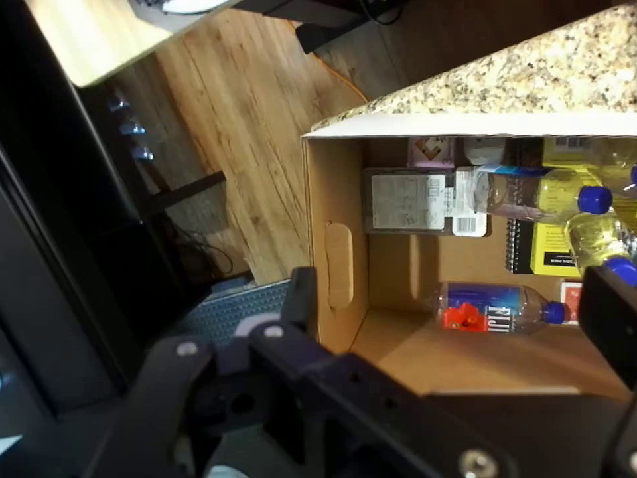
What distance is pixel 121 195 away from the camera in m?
1.298

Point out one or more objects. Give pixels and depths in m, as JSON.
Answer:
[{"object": "labelled bottle", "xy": [492, 307], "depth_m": 0.659}, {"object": "speckled counter", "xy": [571, 72], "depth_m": 0.590}, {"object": "box", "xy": [531, 124], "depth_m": 0.427}]

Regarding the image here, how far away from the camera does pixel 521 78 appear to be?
0.611m

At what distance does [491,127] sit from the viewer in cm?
42.4

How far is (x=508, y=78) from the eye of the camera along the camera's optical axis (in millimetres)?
616

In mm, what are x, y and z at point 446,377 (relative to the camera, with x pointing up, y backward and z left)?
(-167, -576, -155)

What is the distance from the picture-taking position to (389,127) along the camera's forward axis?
0.453 meters

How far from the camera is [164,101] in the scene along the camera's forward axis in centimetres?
174.5

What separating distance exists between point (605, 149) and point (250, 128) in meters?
1.285

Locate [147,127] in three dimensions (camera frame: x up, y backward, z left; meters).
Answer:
(0.400, -1.801, 0.605)

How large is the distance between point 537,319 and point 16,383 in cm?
105.9

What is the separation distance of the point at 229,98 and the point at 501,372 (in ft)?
4.445

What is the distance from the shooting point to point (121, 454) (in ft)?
0.275

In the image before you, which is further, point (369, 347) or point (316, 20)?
point (316, 20)

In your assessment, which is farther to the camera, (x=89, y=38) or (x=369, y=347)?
(x=89, y=38)

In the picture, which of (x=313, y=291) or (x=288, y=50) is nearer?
(x=313, y=291)

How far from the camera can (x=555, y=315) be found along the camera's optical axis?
2.123 ft

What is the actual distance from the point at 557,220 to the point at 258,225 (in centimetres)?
132.3
